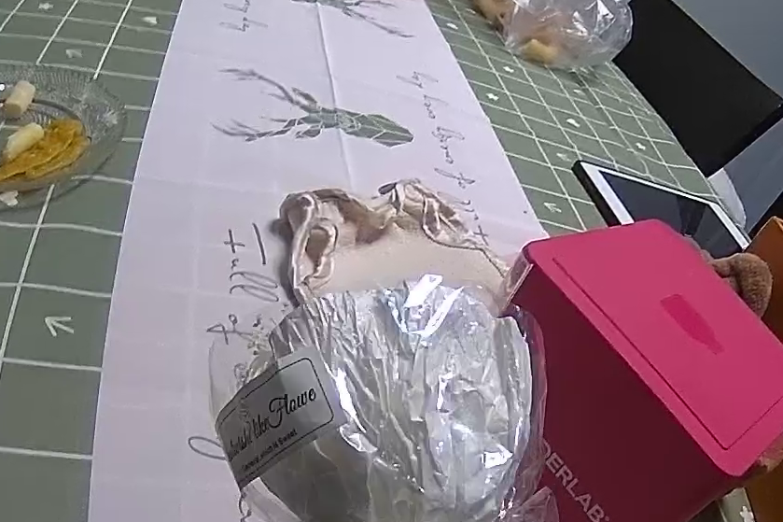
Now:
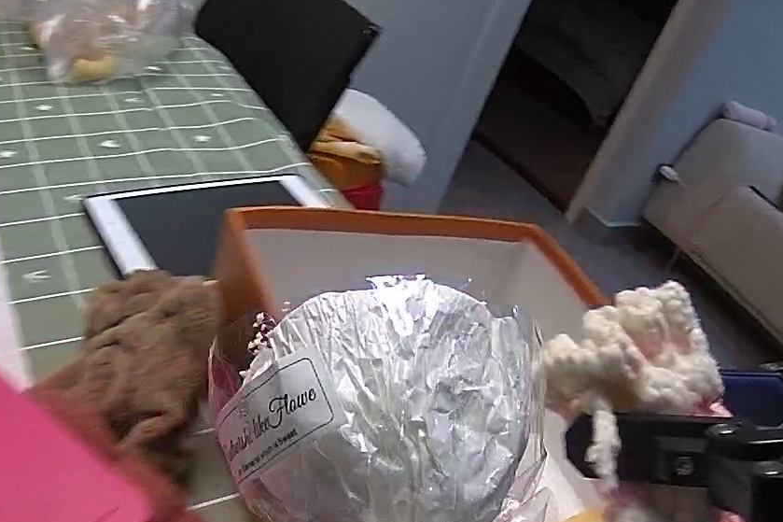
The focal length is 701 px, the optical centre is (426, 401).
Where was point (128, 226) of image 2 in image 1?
[616, 196]
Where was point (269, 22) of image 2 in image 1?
[676, 64]
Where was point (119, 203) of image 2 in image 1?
[603, 175]
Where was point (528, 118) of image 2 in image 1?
out of view
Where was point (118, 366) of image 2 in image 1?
hidden
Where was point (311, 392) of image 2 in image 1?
moved
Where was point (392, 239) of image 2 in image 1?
out of view
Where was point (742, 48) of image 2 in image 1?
out of view
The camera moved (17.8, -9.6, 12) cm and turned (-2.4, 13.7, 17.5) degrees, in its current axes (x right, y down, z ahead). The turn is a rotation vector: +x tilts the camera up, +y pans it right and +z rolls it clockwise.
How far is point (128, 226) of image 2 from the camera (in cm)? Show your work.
In image 1: (616, 196)
Lens distortion: too large to triangulate
Depth by eye: about 46.3 cm
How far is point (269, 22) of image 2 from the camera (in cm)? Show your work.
In image 1: (676, 64)
Lens distortion: too large to triangulate
Depth by eye: about 76.6 cm
